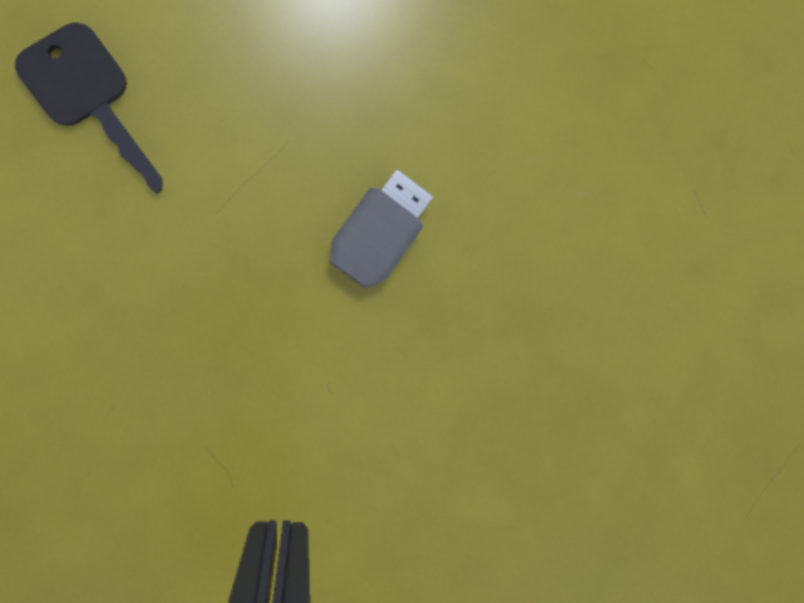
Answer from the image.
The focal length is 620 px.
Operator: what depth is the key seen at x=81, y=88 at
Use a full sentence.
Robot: As far as I can tell, the key seen at x=81, y=88 is 180 mm from the camera.
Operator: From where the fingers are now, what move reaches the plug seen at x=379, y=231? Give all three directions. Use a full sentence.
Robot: The TCP reaches the plug seen at x=379, y=231 after a tool-frame translation of 22 mm to the right, 22 mm up and 91 mm forward.
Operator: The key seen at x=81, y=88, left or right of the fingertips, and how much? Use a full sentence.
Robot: Measured sideways from the fingers, the position of the key seen at x=81, y=88 is 65 mm to the left.
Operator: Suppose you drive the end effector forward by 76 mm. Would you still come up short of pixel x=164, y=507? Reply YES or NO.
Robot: NO
